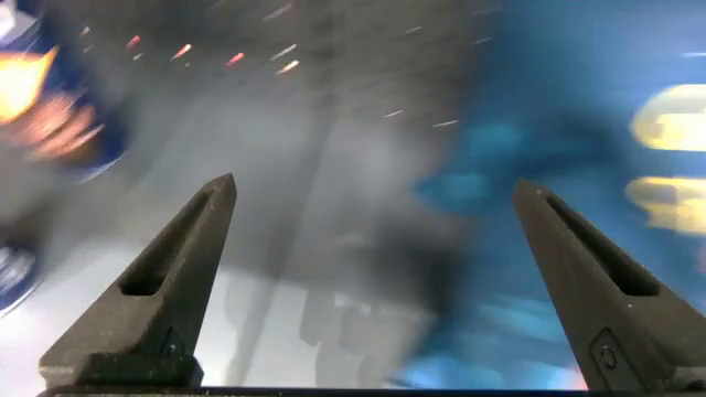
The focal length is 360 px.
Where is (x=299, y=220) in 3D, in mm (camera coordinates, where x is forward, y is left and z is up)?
(301, 44, -19)

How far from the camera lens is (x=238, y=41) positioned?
30.8 cm

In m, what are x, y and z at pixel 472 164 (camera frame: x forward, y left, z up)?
(0.260, -0.085, 0.023)

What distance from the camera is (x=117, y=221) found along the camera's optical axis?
11.60 inches

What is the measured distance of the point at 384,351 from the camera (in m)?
0.245

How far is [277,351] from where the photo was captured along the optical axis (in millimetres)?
242

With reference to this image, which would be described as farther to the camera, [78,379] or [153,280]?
[153,280]

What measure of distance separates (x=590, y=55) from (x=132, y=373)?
6.42 inches

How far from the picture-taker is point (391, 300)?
0.265 metres

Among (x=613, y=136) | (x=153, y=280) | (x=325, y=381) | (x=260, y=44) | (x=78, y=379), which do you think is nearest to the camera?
(x=78, y=379)

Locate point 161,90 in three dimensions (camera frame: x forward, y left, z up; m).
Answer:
(0.361, 0.191, 0.106)

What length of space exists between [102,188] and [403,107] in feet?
0.893

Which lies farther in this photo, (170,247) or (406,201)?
(406,201)

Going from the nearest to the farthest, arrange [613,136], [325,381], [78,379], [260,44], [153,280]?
[78,379] < [153,280] < [613,136] < [325,381] < [260,44]

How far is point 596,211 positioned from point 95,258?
12.79 inches

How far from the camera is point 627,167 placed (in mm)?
143

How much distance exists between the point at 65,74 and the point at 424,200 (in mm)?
279

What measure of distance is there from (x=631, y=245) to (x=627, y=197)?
0.066 feet

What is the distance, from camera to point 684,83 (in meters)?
0.127

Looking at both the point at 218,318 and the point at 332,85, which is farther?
the point at 332,85

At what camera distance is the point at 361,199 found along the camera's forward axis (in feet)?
1.036

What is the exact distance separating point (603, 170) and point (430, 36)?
172 millimetres

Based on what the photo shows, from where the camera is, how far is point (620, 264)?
85 mm
